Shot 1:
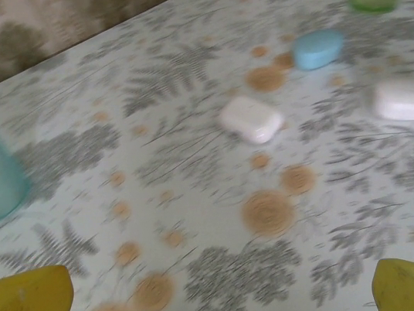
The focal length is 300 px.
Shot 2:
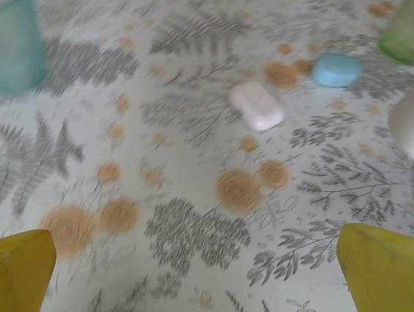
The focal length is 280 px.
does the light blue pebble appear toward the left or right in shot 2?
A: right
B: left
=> A
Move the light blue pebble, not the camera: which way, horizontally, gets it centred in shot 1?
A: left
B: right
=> A
